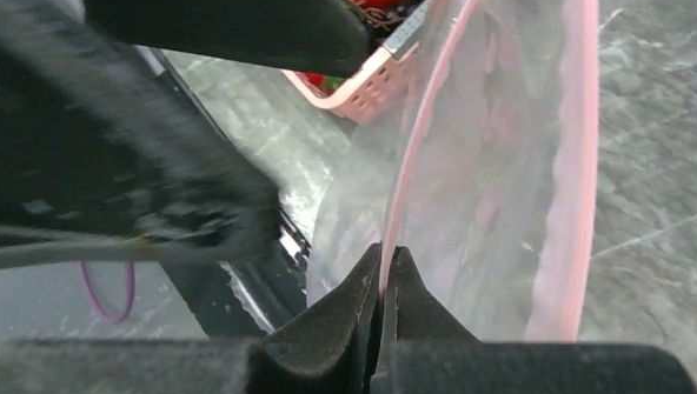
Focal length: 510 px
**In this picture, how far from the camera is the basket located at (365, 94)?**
0.385 meters

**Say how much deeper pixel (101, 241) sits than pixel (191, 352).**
0.043 meters

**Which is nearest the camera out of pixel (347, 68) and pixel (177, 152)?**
pixel (177, 152)

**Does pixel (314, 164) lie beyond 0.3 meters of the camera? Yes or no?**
yes

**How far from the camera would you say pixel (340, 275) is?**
0.438 meters

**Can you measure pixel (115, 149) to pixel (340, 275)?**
0.377 meters

